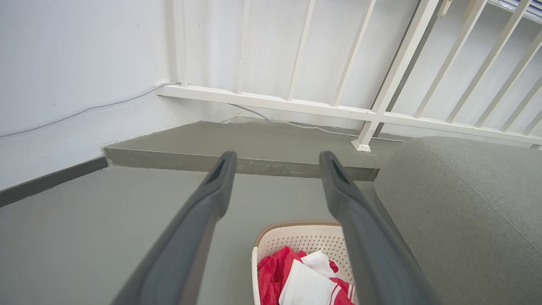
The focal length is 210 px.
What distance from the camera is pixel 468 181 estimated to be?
0.436 metres

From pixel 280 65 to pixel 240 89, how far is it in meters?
0.301

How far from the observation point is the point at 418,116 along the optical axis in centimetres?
90.1

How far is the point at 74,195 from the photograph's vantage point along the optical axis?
0.594m

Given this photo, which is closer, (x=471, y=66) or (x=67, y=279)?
(x=67, y=279)

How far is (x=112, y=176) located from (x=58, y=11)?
1.570 ft

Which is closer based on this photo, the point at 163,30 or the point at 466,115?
the point at 163,30

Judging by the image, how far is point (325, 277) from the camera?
48.9 cm

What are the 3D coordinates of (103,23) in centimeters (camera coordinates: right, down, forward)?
(-43.2, -31.7, 51.3)

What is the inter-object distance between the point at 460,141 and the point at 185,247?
744mm

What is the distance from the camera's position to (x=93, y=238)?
507mm

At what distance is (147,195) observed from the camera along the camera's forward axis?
64.1 centimetres

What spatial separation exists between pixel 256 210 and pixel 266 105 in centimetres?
38.5

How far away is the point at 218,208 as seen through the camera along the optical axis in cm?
8.3

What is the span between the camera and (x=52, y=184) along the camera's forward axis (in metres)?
0.599

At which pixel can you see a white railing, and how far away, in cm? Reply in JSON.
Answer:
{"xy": [296, 103], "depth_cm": 79.9}

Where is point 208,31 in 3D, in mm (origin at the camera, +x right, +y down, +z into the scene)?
(-224, -419, 748)
